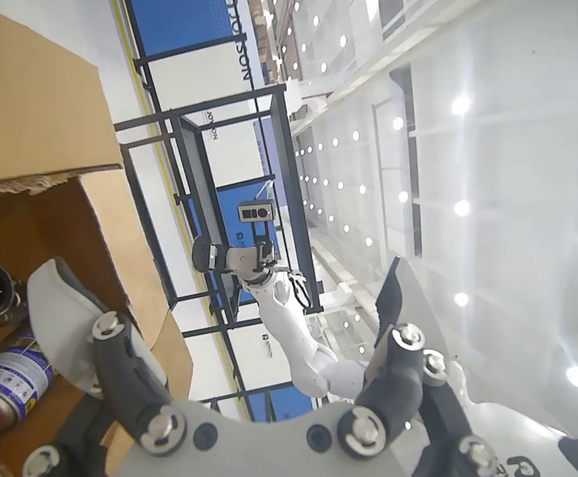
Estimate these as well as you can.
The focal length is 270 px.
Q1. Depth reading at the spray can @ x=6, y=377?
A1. I'd say 0.7 feet.

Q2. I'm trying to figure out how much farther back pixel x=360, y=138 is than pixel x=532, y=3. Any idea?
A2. About 8.1 feet further away.

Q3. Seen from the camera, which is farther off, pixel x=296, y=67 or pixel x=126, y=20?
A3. Pixel x=296, y=67, by depth.

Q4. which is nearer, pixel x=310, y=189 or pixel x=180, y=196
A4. Pixel x=180, y=196.

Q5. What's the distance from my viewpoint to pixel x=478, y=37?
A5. It's 12.1 feet away.

